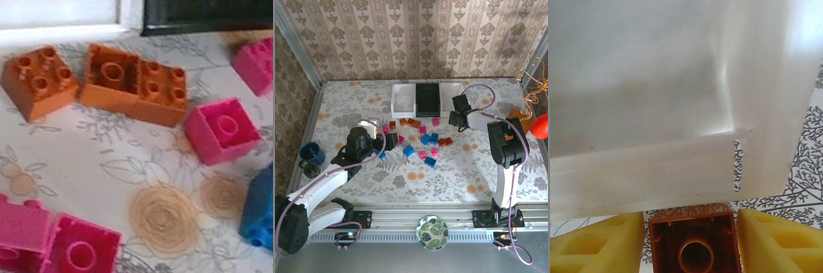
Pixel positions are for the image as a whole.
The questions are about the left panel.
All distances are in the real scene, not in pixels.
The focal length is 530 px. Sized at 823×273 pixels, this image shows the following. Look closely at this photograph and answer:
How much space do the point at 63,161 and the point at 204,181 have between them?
8.4 centimetres

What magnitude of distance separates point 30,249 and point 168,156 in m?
0.115

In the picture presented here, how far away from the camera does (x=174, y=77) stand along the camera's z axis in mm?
313

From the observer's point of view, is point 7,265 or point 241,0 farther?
point 241,0

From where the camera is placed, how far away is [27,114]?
28.6cm

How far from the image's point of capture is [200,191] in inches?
12.05

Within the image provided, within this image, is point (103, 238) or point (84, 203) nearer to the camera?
point (103, 238)

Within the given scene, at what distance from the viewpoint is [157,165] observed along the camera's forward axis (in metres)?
0.305

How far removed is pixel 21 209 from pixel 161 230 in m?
0.086

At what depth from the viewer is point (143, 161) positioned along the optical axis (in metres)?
0.303

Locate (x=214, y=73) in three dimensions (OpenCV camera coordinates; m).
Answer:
(0.053, -0.043, 0.361)

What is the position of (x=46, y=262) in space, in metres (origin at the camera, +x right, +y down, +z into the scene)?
(-0.039, 0.055, 0.231)

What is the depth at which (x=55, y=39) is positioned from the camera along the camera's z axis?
0.959ft

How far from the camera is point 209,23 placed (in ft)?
1.107

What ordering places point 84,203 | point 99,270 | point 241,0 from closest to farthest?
point 99,270 < point 84,203 < point 241,0

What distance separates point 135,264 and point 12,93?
0.369 feet

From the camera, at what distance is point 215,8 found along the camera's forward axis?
339 millimetres
